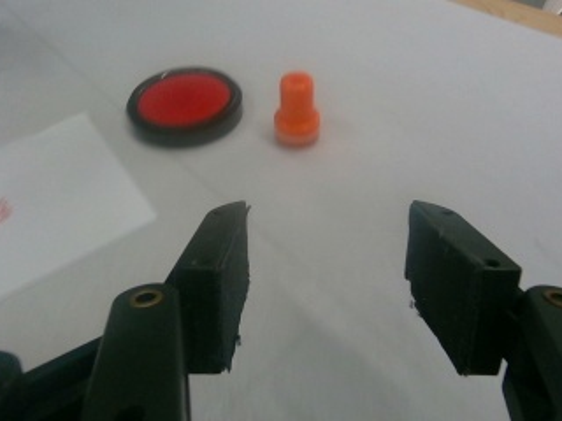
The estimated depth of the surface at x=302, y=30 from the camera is 0.31 meters.
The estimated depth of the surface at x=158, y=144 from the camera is 0.22 meters.
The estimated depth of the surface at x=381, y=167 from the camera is 0.21 meters.
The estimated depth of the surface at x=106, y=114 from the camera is 0.25 meters.
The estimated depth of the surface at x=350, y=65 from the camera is 0.28 meters.
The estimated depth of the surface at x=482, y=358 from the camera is 0.07 meters.
